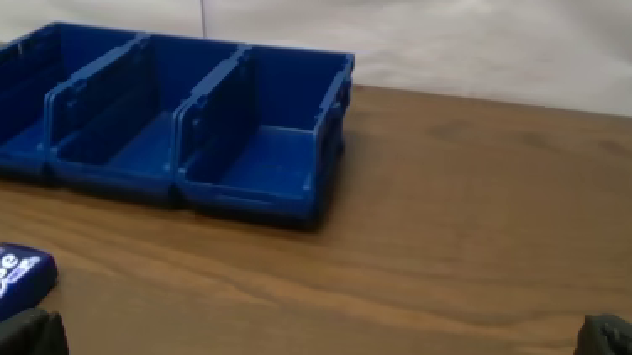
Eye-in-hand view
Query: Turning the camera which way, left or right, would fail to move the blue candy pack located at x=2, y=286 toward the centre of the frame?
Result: right
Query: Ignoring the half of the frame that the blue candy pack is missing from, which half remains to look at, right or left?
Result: left
